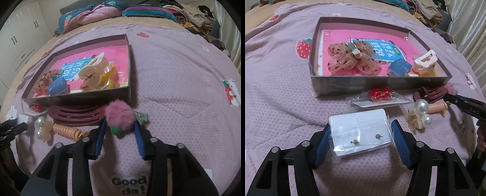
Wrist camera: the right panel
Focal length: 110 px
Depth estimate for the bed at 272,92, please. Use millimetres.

125

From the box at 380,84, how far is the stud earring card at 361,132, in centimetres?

7.3

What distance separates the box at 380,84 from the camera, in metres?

0.154

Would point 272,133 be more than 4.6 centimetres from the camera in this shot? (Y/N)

Y

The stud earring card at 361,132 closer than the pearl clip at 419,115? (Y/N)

Y

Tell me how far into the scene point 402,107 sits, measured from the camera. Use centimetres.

17.1

